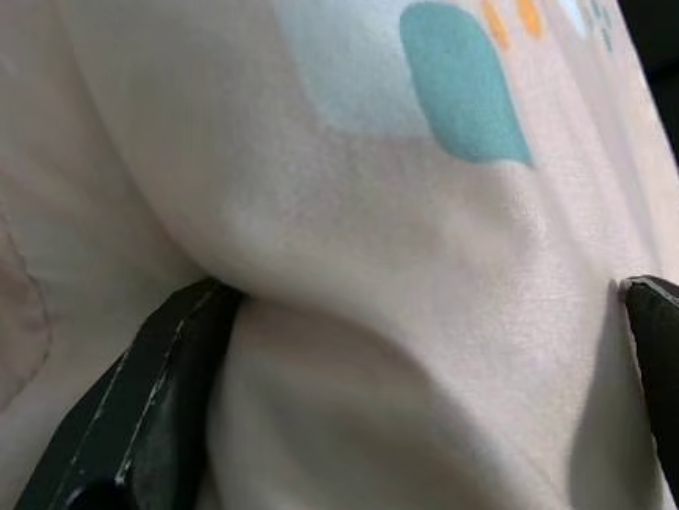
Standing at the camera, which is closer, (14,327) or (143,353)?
(143,353)

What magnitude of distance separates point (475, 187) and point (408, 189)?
1.0cm

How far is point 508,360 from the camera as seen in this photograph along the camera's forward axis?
8.1 cm

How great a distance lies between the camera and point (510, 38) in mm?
104

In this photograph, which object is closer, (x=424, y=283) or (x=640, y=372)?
(x=424, y=283)

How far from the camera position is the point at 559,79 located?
11.7 cm

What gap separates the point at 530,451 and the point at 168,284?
0.056 meters

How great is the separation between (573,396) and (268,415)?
0.041 metres

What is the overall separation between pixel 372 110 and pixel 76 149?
0.144 ft

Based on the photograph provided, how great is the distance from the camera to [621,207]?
124mm

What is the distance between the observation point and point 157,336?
8.3 cm

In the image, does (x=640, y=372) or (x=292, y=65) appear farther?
(x=640, y=372)

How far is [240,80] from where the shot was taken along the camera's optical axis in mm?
78

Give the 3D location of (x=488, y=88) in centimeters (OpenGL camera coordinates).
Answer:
(2.1, 2.4, -8.9)

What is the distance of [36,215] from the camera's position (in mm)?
98

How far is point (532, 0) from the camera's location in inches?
4.70

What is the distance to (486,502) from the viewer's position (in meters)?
0.073

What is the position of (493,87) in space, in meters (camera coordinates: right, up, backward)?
(0.022, 0.024, -0.091)

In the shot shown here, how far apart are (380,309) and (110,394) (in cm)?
3.2

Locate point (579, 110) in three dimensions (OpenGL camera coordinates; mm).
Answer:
(47, 28, -122)
